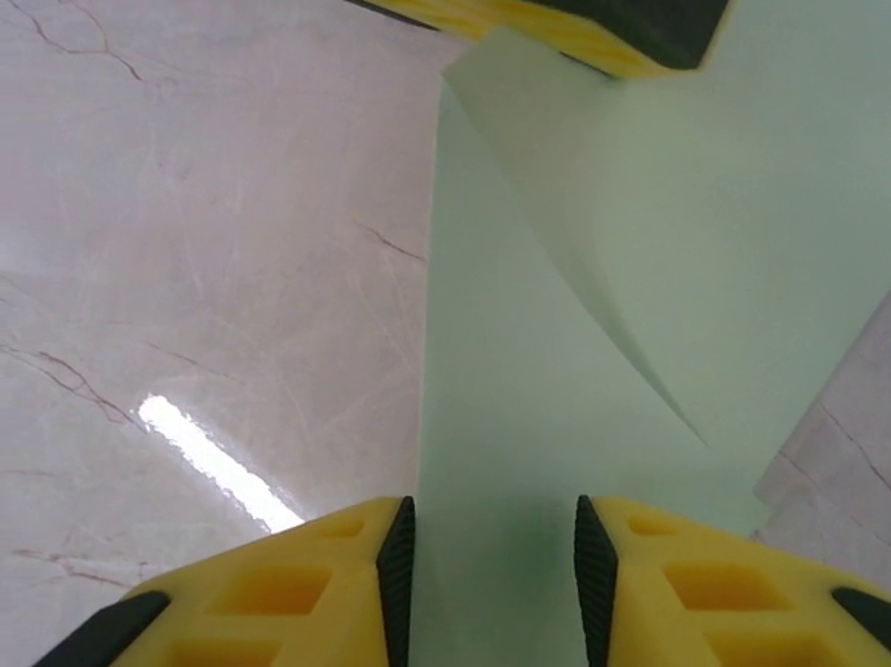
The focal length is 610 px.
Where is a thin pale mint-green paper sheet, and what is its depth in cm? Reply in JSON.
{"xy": [663, 251], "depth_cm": 12.2}
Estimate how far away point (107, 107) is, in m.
0.139
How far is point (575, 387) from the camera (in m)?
0.120
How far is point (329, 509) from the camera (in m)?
0.121
